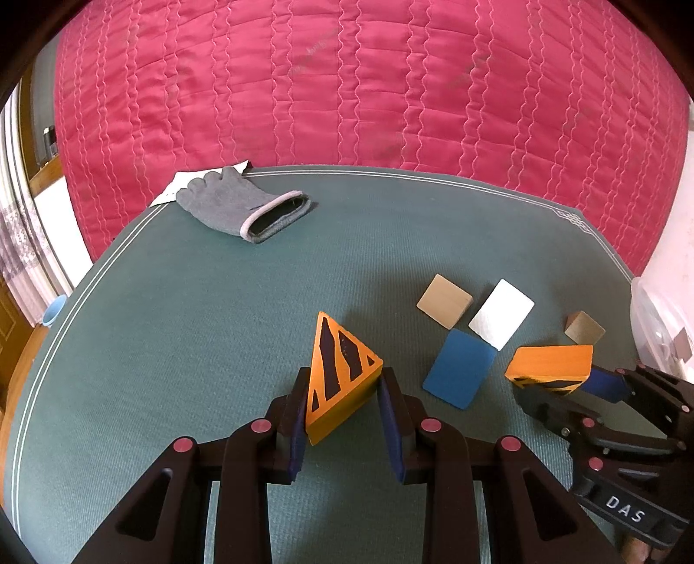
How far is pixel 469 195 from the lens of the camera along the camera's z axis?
1.079 feet

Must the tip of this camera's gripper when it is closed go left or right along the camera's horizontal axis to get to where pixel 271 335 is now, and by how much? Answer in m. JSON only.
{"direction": "left", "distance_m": 0.049}

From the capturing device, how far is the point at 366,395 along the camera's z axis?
0.109 metres

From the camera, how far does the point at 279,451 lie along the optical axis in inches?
2.69

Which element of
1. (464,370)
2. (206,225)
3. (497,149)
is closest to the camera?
(464,370)

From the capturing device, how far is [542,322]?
17.6 centimetres

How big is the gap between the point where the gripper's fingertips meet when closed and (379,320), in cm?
5.5

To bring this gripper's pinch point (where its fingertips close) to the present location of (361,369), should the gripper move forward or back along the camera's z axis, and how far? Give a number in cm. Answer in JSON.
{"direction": "back", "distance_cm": 2.6}

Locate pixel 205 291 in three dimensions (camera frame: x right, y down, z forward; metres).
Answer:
(-0.113, -0.011, 0.189)

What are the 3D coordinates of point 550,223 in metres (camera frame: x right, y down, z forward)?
(0.306, -0.124, 0.306)

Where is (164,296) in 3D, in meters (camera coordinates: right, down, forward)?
(-0.152, -0.007, 0.184)

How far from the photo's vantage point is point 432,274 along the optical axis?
0.682 ft

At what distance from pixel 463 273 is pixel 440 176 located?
0.798ft

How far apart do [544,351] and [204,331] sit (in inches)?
8.90

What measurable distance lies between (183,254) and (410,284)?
212 millimetres

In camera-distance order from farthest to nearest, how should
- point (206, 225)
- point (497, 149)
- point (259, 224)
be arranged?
1. point (497, 149)
2. point (206, 225)
3. point (259, 224)

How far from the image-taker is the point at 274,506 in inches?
3.75

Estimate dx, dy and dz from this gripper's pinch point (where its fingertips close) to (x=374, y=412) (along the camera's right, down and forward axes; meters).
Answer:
(0.014, 0.022, 0.001)

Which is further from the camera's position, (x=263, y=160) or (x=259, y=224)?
(x=263, y=160)

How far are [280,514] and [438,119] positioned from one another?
1.574ft

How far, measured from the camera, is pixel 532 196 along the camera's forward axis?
37.3 centimetres

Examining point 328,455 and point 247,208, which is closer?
point 328,455

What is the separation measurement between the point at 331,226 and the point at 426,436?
21.9 cm

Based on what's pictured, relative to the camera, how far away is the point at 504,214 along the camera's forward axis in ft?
0.989

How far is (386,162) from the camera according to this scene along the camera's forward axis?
378mm

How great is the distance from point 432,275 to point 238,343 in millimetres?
153

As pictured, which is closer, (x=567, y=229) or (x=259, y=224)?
(x=259, y=224)
